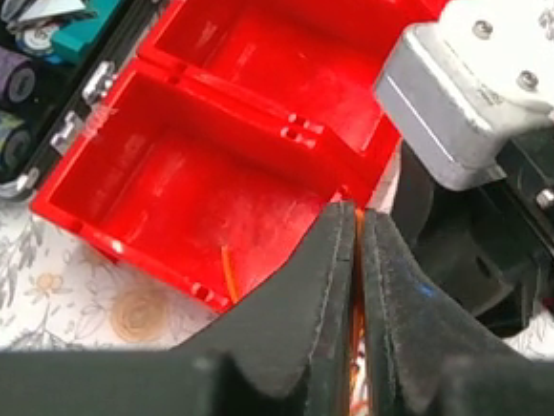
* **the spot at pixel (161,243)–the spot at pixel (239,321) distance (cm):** 46
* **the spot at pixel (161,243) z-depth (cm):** 54
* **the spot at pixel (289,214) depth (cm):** 54
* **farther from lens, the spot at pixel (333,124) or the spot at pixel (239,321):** spot at pixel (333,124)
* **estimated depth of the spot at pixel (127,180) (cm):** 55
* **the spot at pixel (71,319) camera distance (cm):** 53
